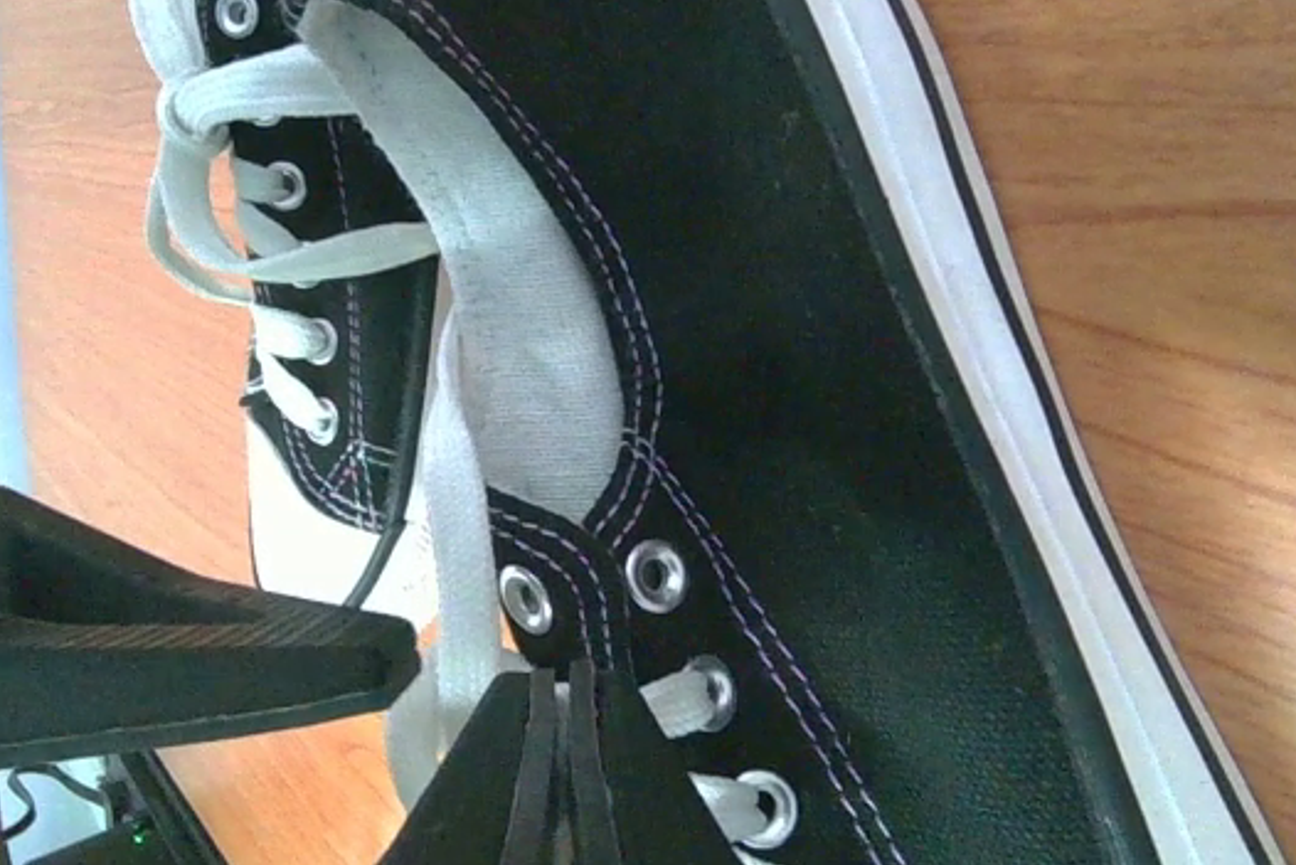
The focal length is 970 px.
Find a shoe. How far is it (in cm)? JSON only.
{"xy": [755, 462], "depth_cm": 12.8}
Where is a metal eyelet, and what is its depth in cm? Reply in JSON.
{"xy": [656, 572], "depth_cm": 13.3}
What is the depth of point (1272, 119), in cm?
10.3
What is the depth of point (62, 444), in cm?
58.8
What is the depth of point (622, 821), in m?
0.06
